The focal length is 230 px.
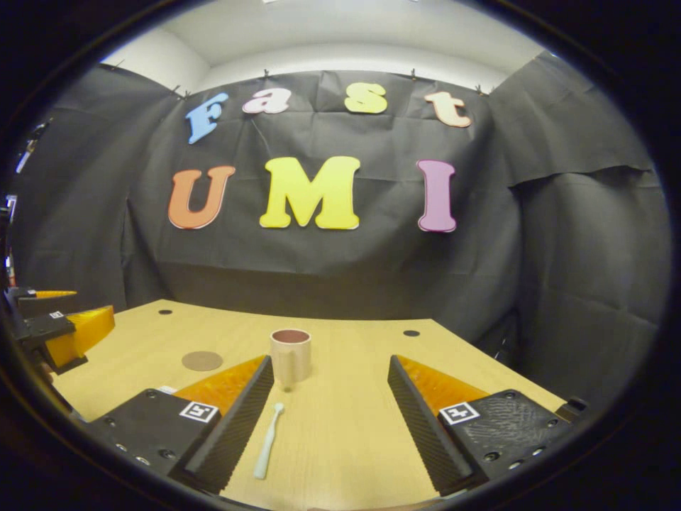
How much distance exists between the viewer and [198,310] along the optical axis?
719 millimetres

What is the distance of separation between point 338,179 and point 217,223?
50.3cm

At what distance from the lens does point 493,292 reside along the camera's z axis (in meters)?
0.744

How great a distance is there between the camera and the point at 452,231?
75.3cm

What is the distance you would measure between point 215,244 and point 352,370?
694 mm

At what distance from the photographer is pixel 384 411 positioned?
0.289m

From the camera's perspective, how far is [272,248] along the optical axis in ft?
2.567

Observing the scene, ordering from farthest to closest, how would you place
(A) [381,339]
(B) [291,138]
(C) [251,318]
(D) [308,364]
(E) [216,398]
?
1. (B) [291,138]
2. (C) [251,318]
3. (A) [381,339]
4. (D) [308,364]
5. (E) [216,398]

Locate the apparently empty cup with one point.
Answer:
(290, 355)

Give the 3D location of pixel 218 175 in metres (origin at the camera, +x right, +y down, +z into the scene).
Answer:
(-0.508, -0.387, 0.804)

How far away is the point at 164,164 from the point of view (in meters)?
0.763

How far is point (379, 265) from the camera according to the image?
778mm

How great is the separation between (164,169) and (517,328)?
1776 millimetres

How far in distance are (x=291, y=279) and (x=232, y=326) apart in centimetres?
27.7

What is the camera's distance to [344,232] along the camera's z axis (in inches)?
31.00

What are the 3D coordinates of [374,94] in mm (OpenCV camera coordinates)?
(172, -890, 824)

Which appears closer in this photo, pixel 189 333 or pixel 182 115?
pixel 189 333

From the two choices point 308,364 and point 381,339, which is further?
point 381,339
